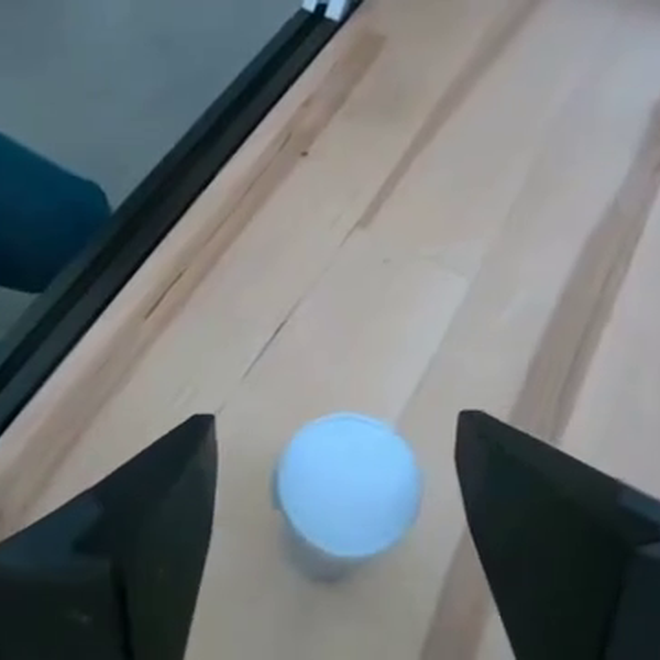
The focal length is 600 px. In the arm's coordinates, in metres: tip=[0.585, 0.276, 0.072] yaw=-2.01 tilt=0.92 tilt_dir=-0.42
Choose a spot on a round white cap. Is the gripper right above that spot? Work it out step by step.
Round white cap: pixel (349, 484)
Spot straight below the gripper: (323, 434)
Error right in the picture ≈ 0.004 m
Error up in the picture ≈ -0.009 m
Picture right, in the arm's axes = (cos(yaw), sin(yaw)) = (cos(-2.01), sin(-2.01)) = (-0.425, -0.905)
Picture up, in the arm's axes = (-sin(yaw), cos(yaw)) = (0.905, -0.425)
Move = error right × picture right + error up × picture up = 0.004 × (-0.425, -0.905) + (-0.009) × (0.905, -0.425) = (-0.010, 0.000) m
Target = tip + move = (0.585, 0.276) + (-0.010, 0.000) = (0.575, 0.276) m
Distance to move = √((-0.010)² + 0.000²) = 0.010 m
Lined up (within 0.02 m)? 0.010 < 0.02, so yes
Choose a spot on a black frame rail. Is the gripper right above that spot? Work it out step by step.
Black frame rail: pixel (98, 275)
Spot straight below the gripper: (323, 434)
Error right in the picture ≈ -0.068 m
Error up in the picture ≈ 0.080 m
Picture right, in the arm's axes = (cos(yaw), sin(yaw)) = (cos(-2.01), sin(-2.01)) = (-0.425, -0.905)
Picture up, in the arm's axes = (-sin(yaw), cos(yaw)) = (0.905, -0.425)
Move = error right × picture right + error up × picture up = -0.068 × (-0.425, -0.905) + 0.080 × (0.905, -0.425) = (0.101, 0.028) m
Target = tip + move = (0.585, 0.276) + (0.101, 0.028) = (0.686, 0.304) m
Distance to move = √(0.101² + 0.028²) = 0.105 m
Lined up (within 0.02 m)? 0.105 ≥ 0.02, so no
